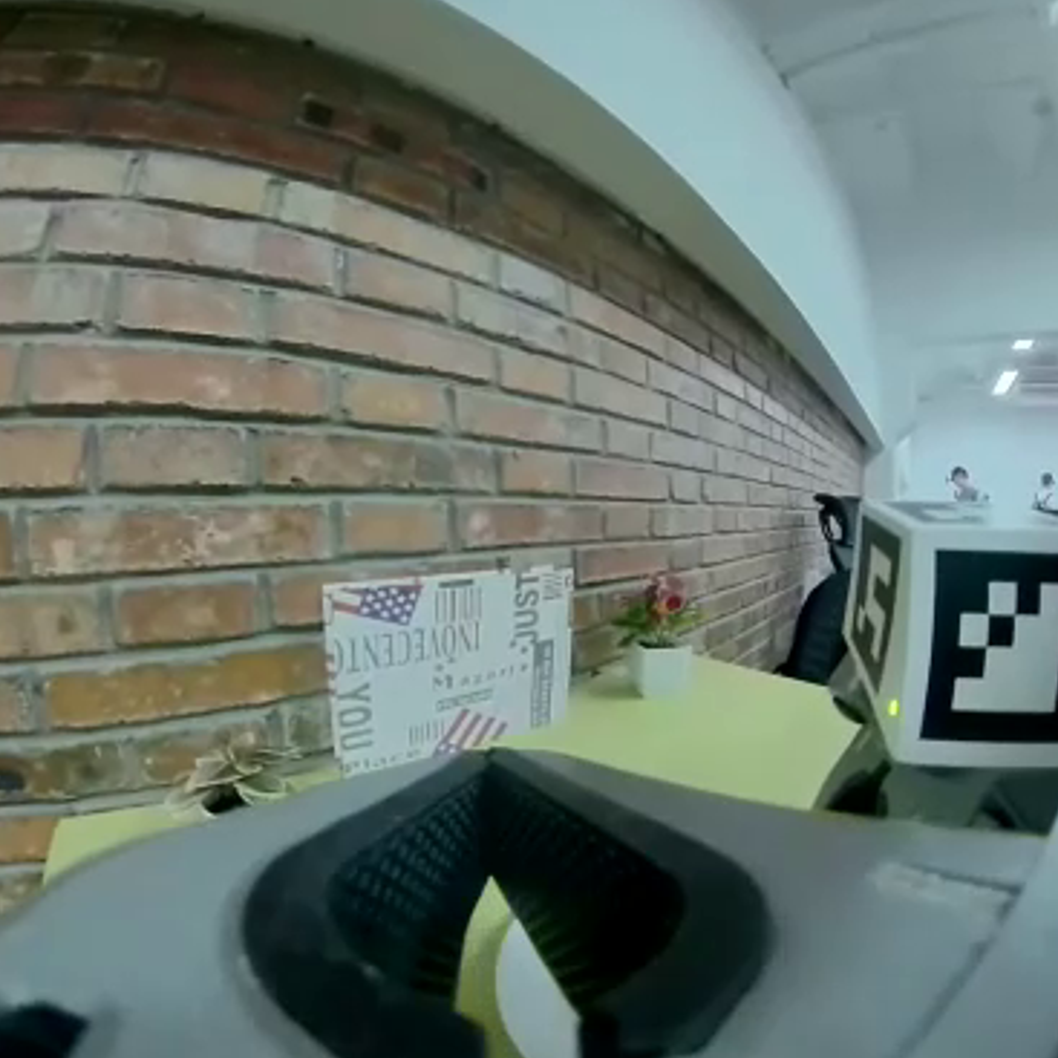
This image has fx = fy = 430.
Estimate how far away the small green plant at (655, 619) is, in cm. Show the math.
True span ≈ 8.7 cm
Edges: (633, 645), (682, 591)
Apparent span = √((682 - 633)² + (645 - 591)²) = 73 px
Distance = focal length × true span / apparent span = 430 × 8.7 / 73 = 51.2 cm
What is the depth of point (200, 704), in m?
0.303
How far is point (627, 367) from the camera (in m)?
0.597
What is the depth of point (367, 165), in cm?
34.5
